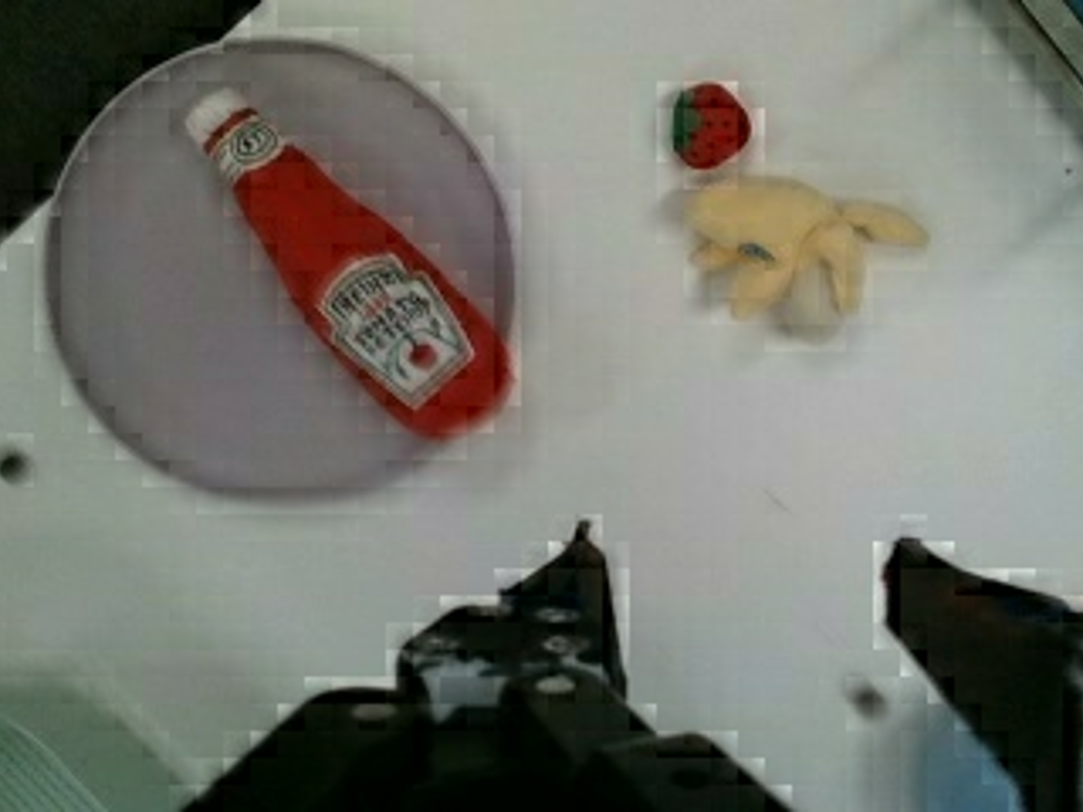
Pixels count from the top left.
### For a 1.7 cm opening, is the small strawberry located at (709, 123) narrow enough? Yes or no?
no

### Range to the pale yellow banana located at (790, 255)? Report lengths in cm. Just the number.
54.0

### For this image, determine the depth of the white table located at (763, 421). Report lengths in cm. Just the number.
56.0

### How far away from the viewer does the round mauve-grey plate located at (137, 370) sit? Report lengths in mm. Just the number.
538

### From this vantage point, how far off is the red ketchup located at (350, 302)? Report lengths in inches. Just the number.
19.4

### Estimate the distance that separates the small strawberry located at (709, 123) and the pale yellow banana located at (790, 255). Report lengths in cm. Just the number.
8.1

